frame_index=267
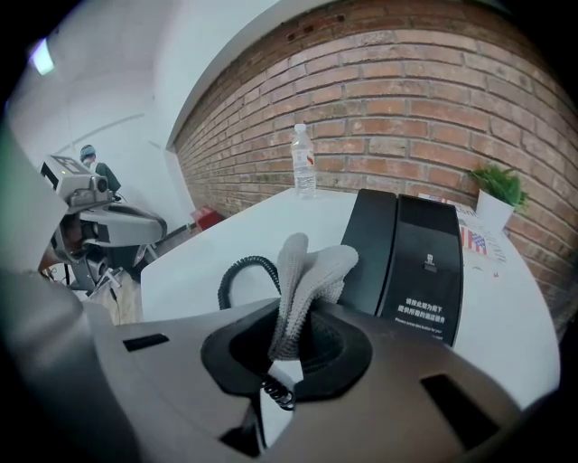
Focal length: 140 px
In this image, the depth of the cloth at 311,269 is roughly 10.8 centimetres.
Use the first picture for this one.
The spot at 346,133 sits 36.3 centimetres from the camera.
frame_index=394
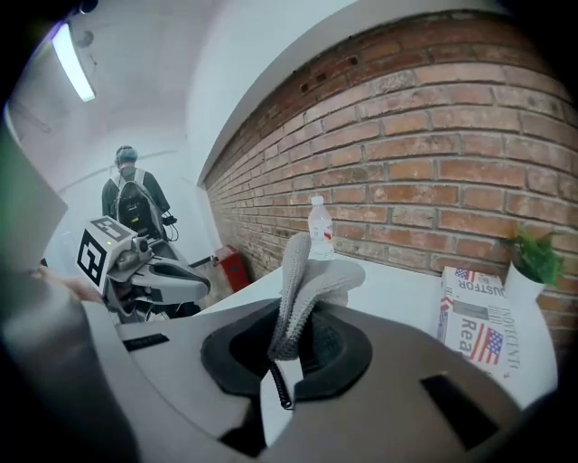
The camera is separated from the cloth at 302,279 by 10.5 centimetres.
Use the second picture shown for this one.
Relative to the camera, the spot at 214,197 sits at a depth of 174.5 centimetres.
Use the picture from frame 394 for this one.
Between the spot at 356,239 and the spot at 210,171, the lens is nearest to the spot at 356,239.
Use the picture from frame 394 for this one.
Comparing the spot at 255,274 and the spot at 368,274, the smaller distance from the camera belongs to the spot at 368,274.
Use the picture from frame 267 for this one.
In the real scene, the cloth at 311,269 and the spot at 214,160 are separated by 119.9 centimetres, point to point.
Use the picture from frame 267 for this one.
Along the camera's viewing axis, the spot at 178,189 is 188.4 centimetres out.
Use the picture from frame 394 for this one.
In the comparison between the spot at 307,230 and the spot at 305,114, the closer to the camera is the spot at 305,114.
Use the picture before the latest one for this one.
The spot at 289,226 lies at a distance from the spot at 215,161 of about 101.8 centimetres.
